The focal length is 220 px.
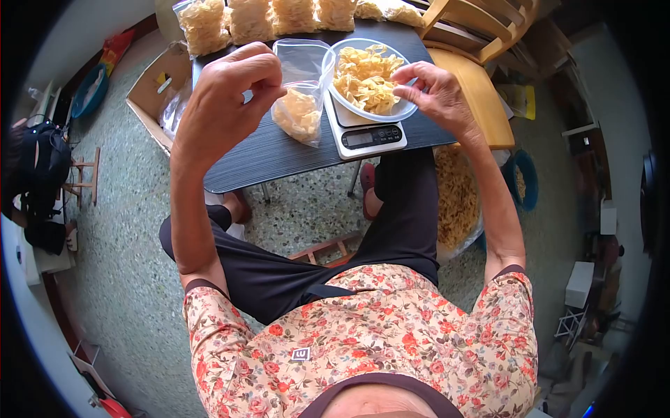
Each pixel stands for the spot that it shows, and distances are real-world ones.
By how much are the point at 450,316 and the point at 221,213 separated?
0.614 meters

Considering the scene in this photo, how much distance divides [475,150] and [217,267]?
16.86 inches

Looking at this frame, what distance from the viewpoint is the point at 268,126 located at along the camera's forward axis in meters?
0.349

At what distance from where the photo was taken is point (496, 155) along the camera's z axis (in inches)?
36.81

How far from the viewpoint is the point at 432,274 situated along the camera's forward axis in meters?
0.456

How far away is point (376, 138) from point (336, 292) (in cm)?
28.2

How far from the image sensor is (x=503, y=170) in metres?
1.126

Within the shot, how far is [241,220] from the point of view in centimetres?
77.2

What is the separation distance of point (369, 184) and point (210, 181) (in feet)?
2.113

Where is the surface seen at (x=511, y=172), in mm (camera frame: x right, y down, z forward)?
(1225, -221, 1071)

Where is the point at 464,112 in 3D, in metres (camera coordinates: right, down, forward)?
(0.170, -0.119, 0.218)

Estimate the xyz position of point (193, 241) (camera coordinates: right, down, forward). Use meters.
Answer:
(-0.175, 0.046, 0.228)

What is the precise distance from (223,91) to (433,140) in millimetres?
429

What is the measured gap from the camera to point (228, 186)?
0.335m

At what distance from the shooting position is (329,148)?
0.374m

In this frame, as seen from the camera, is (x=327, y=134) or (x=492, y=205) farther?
(x=327, y=134)

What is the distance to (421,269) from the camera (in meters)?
0.451

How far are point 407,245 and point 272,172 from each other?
323 millimetres

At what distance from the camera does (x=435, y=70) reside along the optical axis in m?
0.210

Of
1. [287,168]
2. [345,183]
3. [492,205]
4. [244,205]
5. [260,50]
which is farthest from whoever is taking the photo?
[345,183]

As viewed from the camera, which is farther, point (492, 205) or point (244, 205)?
point (244, 205)

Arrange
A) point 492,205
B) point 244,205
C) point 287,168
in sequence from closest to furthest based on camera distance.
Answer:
point 492,205
point 287,168
point 244,205
